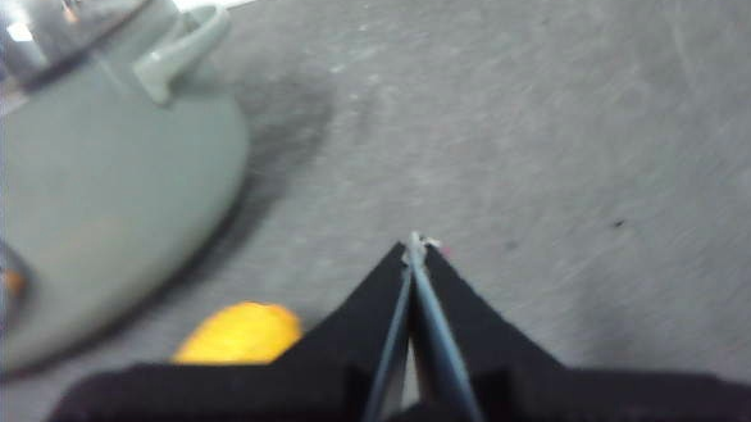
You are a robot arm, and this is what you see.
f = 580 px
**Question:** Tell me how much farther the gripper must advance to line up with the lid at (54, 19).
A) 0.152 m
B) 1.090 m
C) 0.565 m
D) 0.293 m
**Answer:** D

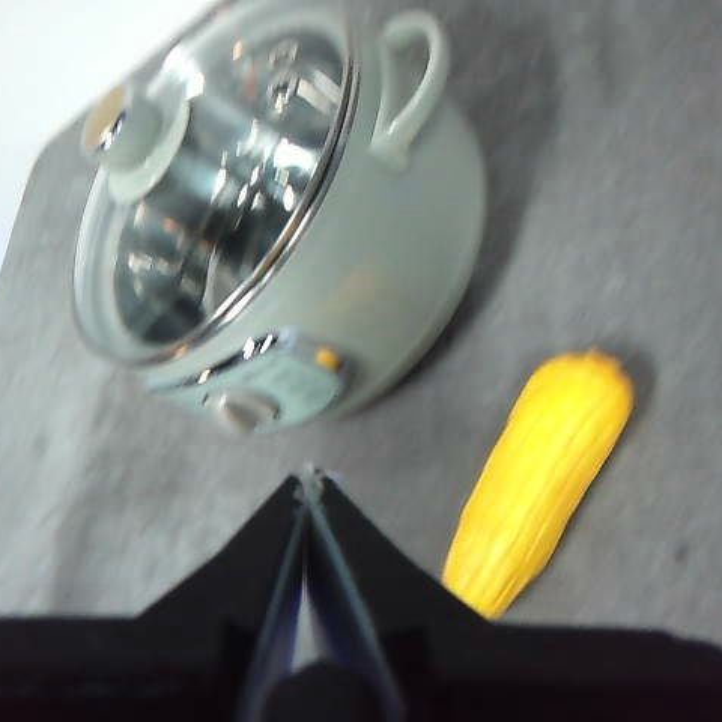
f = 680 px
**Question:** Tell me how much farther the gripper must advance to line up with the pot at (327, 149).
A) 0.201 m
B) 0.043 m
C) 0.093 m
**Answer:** A

